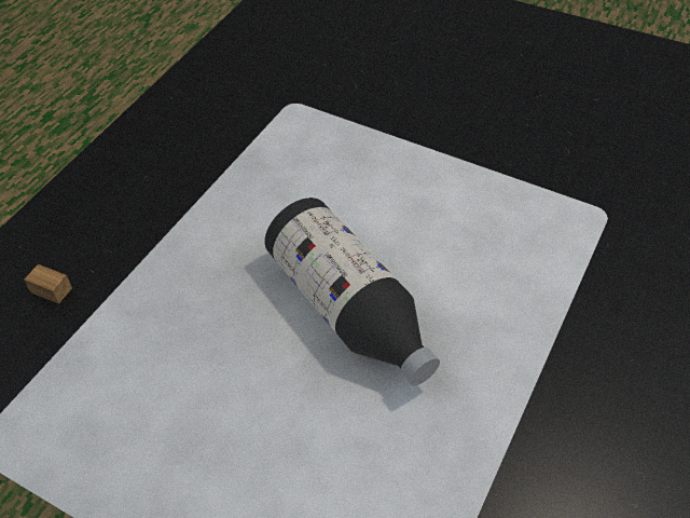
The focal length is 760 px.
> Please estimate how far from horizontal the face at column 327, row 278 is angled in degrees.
40 degrees
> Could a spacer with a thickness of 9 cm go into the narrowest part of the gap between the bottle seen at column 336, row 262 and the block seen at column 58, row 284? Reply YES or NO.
YES
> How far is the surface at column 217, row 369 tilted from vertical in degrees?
90 degrees
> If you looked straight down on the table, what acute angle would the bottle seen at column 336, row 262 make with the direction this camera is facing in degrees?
35 degrees
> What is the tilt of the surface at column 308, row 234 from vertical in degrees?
73 degrees
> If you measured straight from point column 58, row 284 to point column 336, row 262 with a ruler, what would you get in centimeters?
26 cm
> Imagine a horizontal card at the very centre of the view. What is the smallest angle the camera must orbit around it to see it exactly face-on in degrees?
40 degrees
